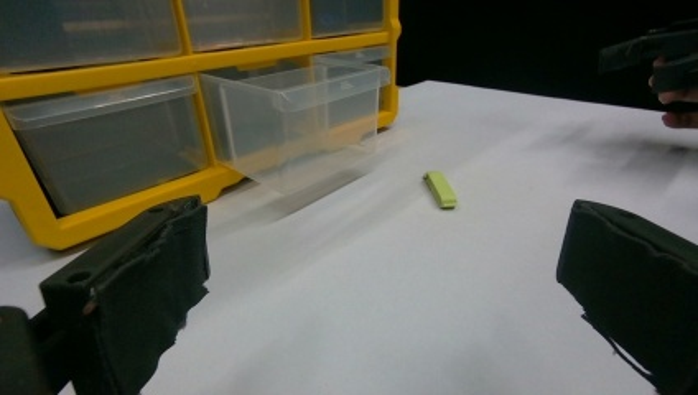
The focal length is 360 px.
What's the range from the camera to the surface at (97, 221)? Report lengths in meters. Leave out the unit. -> 0.256
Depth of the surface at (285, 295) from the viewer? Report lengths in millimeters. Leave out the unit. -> 216
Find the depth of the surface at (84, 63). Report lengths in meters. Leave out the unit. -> 0.235
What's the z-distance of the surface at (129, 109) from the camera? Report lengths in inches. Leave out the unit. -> 10.1
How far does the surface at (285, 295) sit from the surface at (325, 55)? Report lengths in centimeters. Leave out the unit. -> 25.6
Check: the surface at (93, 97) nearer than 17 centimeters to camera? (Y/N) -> N
